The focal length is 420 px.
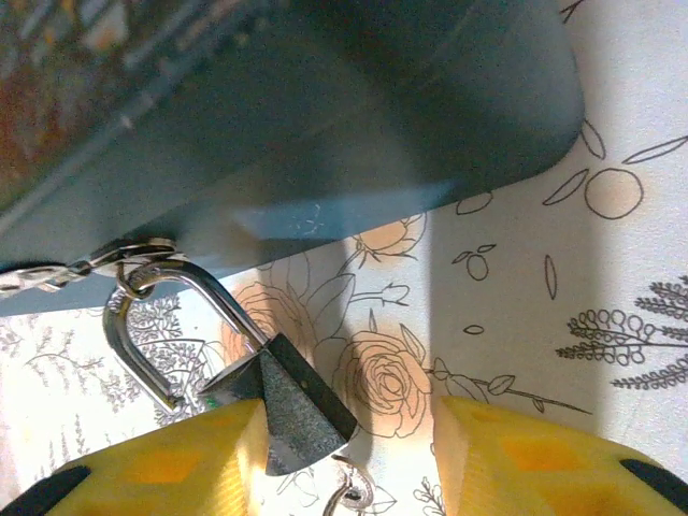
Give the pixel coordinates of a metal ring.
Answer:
(127, 285)

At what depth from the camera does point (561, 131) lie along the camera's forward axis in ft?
0.240

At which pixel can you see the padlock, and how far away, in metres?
[290,415], 0.097 metres

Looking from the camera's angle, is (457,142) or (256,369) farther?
(256,369)

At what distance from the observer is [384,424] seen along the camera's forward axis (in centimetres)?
10.4

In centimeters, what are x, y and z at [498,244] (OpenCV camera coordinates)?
(3.2, -0.3, 8.8)

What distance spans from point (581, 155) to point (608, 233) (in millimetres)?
16

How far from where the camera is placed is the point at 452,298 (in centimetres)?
9.4

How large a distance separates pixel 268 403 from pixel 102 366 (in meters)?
0.130

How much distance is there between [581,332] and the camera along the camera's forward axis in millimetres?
79

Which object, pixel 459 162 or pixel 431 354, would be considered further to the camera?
pixel 431 354

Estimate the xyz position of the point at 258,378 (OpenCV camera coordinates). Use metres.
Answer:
(-0.021, 0.028, 0.097)

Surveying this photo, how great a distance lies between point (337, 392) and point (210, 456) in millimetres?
49

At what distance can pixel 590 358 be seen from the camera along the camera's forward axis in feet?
0.256

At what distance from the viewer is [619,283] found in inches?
2.96

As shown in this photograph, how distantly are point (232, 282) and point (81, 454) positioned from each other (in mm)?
143

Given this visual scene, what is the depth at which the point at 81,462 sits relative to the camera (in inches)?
2.58

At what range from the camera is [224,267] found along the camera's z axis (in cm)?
12.0
